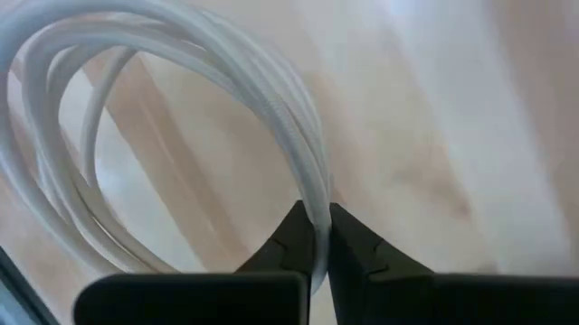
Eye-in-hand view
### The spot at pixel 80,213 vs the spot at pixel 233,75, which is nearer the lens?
the spot at pixel 233,75

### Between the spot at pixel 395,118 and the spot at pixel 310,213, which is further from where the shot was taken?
the spot at pixel 395,118

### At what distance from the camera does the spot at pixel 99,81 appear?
about 7.3 inches

